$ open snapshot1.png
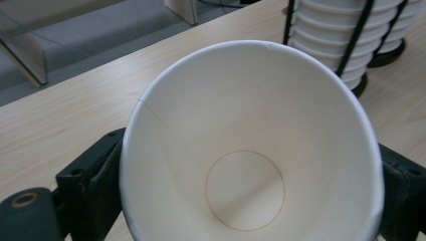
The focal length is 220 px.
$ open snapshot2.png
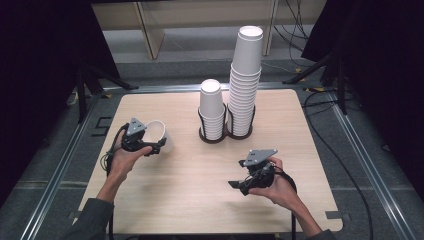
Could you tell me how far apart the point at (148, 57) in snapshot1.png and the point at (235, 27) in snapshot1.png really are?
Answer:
0.16m
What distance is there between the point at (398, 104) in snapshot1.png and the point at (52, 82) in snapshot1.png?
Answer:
1.67m
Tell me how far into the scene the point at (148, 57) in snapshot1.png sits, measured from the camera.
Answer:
0.35m
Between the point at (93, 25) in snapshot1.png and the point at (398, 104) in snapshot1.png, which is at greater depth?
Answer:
the point at (93, 25) in snapshot1.png
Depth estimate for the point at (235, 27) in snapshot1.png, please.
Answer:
0.38m
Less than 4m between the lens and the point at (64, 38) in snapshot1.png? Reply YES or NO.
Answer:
YES
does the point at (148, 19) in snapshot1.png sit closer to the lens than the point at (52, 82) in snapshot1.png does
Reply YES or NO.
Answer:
NO
